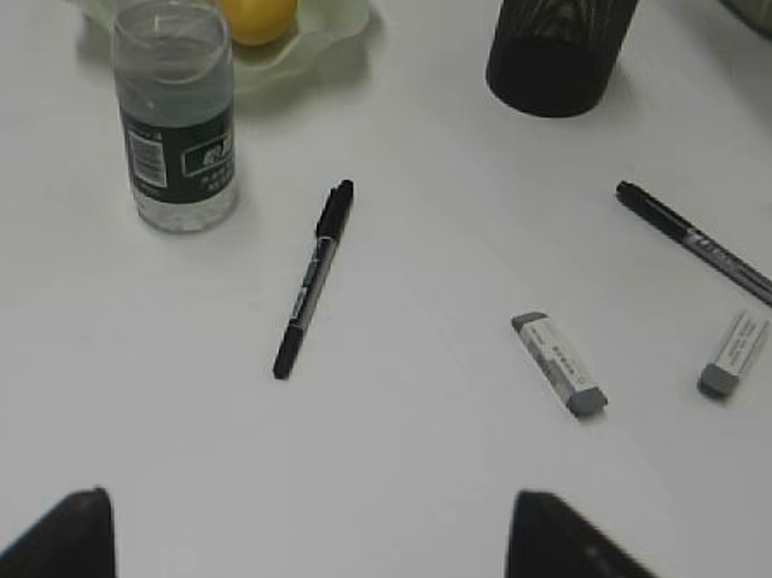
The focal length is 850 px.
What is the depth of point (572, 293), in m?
0.46
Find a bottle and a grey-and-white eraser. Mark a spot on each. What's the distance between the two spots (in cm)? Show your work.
Bottle: pixel (172, 38), depth ≈ 38.9 cm
Grey-and-white eraser: pixel (745, 338), depth ≈ 43.0 cm
Difference across the image ≈ 31.3 cm
Depth difference = 43.0 - 38.9 = 4.1 cm
Distance = √(difference across the image² + depth difference²) = √(31.3² + 4.1²) = 31.6 cm
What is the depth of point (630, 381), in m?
0.42
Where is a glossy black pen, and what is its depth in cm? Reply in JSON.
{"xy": [329, 229], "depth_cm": 47.1}
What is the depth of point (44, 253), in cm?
46.7
